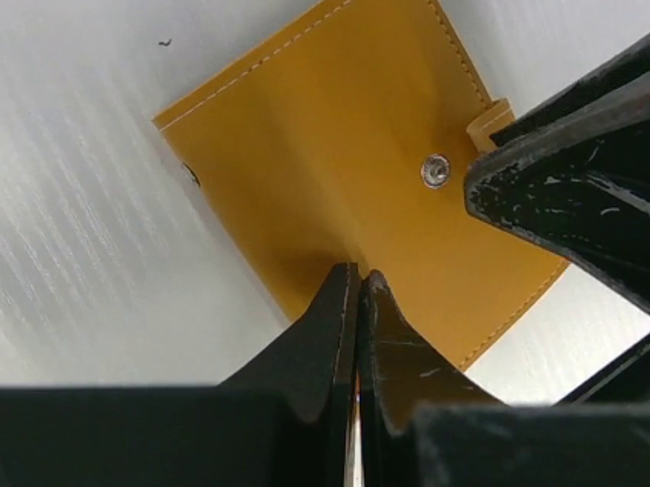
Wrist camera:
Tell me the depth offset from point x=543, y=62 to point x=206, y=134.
approx. -3.9 cm
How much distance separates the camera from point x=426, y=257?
approx. 16.2 cm
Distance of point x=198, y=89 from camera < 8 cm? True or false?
false
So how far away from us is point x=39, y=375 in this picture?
approx. 14.7 cm
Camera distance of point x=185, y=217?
approx. 15.2 cm
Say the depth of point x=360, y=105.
approx. 14.8 cm
